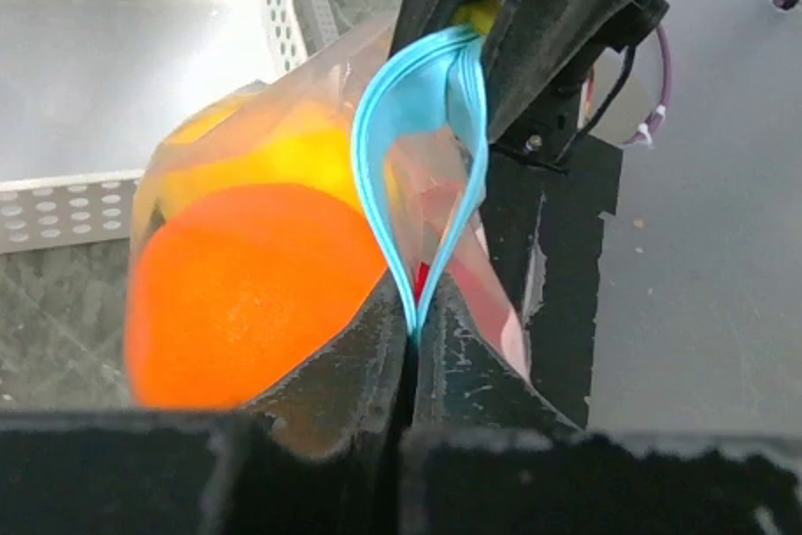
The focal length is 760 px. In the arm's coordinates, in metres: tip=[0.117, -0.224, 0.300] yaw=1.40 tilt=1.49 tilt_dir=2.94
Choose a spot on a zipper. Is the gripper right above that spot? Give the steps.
Zipper: at (369, 144)
Going straight down, the gripper lands at: (425, 283)
Offset right in the picture ≈ -0.021 m
Offset up in the picture ≈ -0.001 m
Picture right, in the arm's axes = (cos(yaw), sin(yaw)) = (cos(1.40), sin(1.40)) = (0.170, 0.985)
Picture up, in the arm's axes = (-sin(yaw), cos(yaw)) = (-0.985, 0.170)
Move = offset right × picture right + offset up × picture up = -0.021 × (0.170, 0.985) + (-0.001) × (-0.985, 0.170) = (-0.003, -0.021) m
New position = tip + move = (0.117, -0.224) + (-0.003, -0.021) = (0.114, -0.245) m
Length of the move = √((-0.003)² + (-0.021)²) = 0.021 m
Lined up (within 0.02 m)? 0.021 ≥ 0.02, so no
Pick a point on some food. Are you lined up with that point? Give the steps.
Food: at (243, 297)
Going straight down, the gripper lands at: (425, 283)
Offset right in the picture ≈ -0.033 m
Offset up in the picture ≈ 0.004 m
Picture right, in the arm's axes = (cos(yaw), sin(yaw)) = (cos(1.40), sin(1.40)) = (0.170, 0.985)
Picture up, in the arm's axes = (-sin(yaw), cos(yaw)) = (-0.985, 0.170)
Move = offset right × picture right + offset up × picture up = -0.033 × (0.170, 0.985) + 0.004 × (-0.985, 0.170) = (-0.010, -0.032) m
New position = tip + move = (0.117, -0.224) + (-0.010, -0.032) = (0.107, -0.256) m
Length of the move = √((-0.010)² + (-0.032)²) = 0.034 m
Lined up (within 0.02 m)? 0.034 ≥ 0.02, so no
